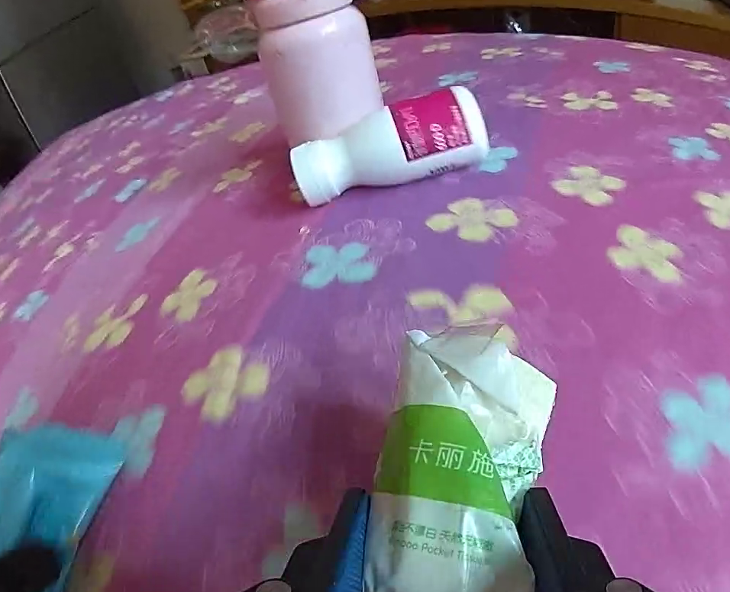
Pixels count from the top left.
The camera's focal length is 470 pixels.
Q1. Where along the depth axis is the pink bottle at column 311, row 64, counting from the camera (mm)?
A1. Approximately 253 mm.

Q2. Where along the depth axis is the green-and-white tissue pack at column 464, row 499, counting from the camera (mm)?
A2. Approximately 92 mm.

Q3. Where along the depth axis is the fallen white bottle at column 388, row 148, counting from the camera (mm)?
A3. Approximately 254 mm.

